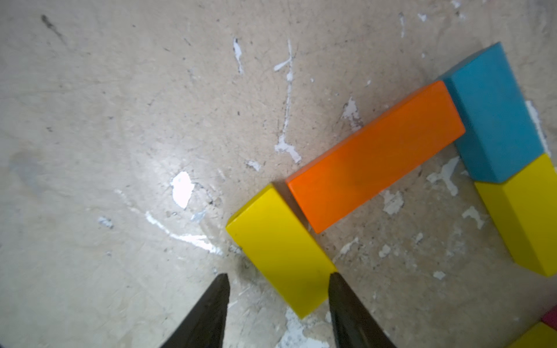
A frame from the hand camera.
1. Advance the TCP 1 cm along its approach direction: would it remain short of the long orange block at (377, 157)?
yes
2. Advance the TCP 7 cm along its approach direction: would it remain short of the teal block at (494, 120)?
no
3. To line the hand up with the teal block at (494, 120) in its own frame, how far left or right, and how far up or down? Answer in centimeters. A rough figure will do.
right 11 cm / up 7 cm
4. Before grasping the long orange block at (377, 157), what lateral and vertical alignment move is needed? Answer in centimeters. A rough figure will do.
right 5 cm / up 5 cm
